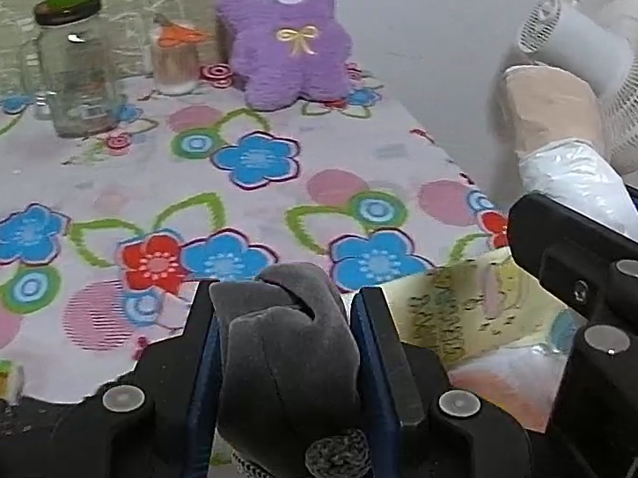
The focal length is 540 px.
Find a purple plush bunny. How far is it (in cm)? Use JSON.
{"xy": [291, 47], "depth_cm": 56.7}
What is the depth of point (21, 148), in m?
0.534
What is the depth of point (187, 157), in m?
0.512
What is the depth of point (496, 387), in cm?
27.7
